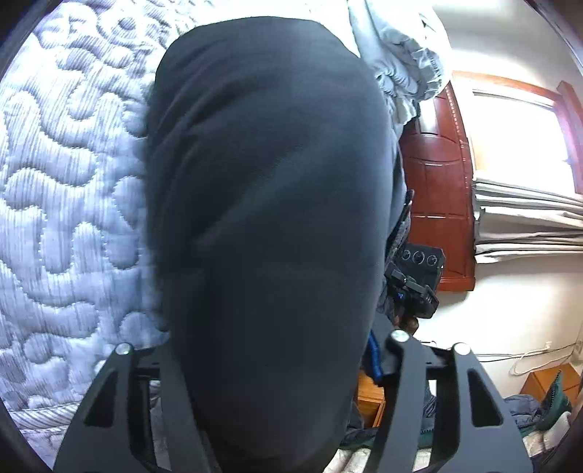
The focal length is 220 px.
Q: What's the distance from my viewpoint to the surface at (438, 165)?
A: 117.6 cm
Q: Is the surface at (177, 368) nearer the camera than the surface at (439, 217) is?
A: Yes
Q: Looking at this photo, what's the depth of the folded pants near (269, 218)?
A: 6.4 cm
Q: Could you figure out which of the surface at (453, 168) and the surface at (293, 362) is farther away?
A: The surface at (453, 168)
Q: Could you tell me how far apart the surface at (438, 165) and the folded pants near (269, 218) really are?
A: 153.7 cm
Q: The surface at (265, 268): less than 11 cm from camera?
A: Yes
